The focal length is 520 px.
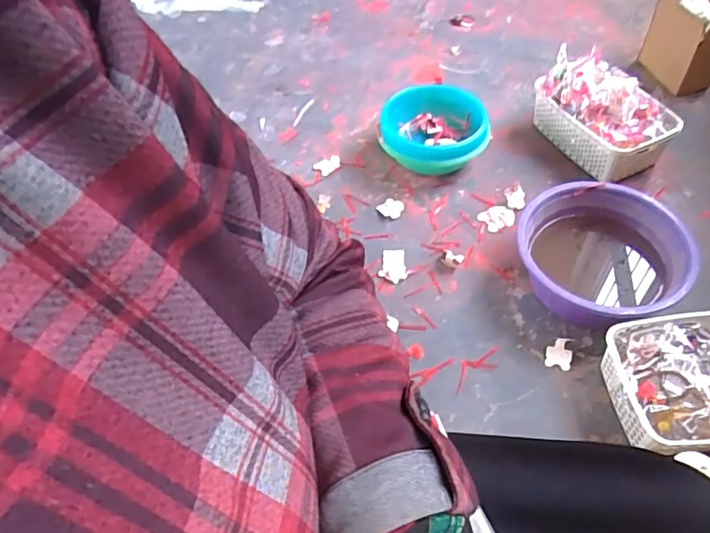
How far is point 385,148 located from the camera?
1.120 meters

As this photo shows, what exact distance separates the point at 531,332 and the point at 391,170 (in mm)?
492

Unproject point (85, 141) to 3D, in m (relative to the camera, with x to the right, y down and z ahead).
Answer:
(-0.080, -0.037, 0.166)

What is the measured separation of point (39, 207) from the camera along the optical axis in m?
0.151

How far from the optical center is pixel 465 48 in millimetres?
1478

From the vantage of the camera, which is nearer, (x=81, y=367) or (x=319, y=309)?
(x=81, y=367)

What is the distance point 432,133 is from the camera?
3.893 ft

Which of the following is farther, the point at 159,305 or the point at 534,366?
the point at 534,366

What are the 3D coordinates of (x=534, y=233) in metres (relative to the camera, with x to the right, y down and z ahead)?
(0.330, -0.061, 0.931)

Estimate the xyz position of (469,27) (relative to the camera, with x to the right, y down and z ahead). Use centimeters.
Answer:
(35.1, -72.6, 157.5)

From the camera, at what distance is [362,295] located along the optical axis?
0.312 metres

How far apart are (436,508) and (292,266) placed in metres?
0.134

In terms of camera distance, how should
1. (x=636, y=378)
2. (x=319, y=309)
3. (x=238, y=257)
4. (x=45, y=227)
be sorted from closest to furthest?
(x=45, y=227), (x=238, y=257), (x=319, y=309), (x=636, y=378)

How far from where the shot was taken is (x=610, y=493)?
0.337 meters

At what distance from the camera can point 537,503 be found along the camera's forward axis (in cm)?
34.8

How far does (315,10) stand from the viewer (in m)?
1.912

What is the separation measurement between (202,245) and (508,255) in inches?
33.77

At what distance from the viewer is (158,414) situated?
17.8 centimetres

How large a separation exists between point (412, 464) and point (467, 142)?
3.008 feet

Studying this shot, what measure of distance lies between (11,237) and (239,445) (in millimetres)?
102

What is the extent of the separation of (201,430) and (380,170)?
1.038 metres

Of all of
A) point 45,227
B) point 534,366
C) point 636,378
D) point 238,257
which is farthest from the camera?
point 534,366

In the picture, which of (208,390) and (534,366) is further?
(534,366)
